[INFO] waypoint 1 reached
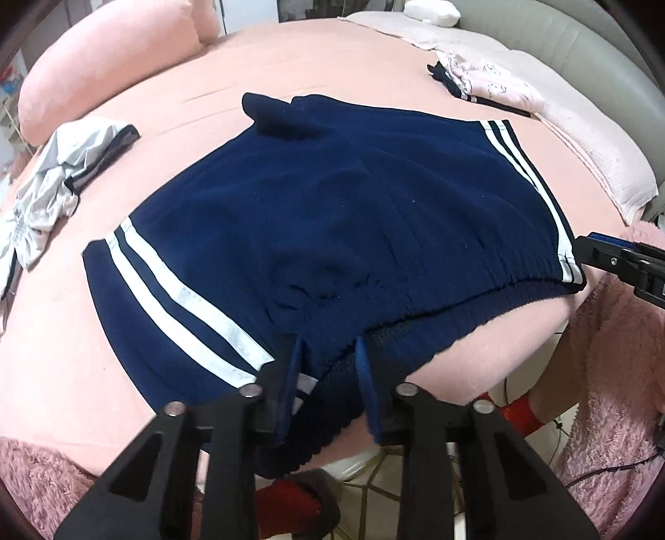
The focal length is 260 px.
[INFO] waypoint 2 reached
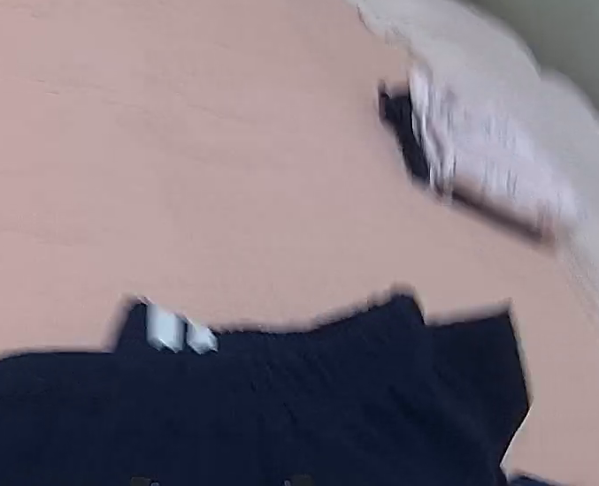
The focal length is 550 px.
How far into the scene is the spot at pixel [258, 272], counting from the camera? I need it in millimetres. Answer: About 306 mm.
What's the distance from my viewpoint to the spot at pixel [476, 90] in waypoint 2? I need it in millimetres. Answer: Estimated at 785 mm.
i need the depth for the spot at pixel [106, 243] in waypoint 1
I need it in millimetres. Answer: Approximately 170 mm.
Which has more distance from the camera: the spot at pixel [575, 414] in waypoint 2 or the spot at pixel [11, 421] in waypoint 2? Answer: The spot at pixel [575, 414] in waypoint 2, I'd say.
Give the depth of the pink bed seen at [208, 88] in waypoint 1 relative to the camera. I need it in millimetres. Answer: Its depth is about 355 mm.
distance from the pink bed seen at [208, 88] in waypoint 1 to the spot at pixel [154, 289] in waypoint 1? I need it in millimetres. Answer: About 436 mm.
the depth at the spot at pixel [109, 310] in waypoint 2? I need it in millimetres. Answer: Estimated at 237 mm.
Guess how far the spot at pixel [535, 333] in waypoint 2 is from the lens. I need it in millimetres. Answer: Roughly 450 mm from the viewpoint.
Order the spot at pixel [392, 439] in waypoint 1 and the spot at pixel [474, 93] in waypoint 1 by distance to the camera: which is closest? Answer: The nearer one is the spot at pixel [392, 439] in waypoint 1.
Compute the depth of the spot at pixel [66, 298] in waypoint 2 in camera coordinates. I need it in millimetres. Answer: Depth: 228 mm.
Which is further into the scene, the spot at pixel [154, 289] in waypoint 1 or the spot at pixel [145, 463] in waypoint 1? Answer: The spot at pixel [154, 289] in waypoint 1 is deeper.
